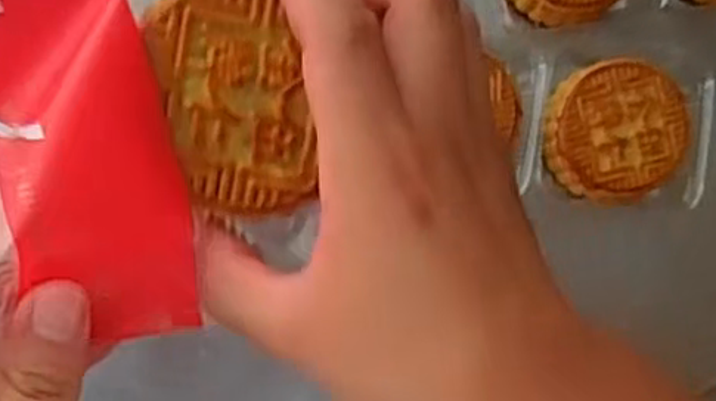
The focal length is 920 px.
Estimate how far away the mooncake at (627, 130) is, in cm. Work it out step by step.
Edge pixels: (541, 128), (694, 128)
Real span ~ 7.5 cm
Apparent span = 694 - 541 = 153 px
Distance from the camera = focal length * real span / apparent span = 920 * 7.5 / 153 = 45.1 cm
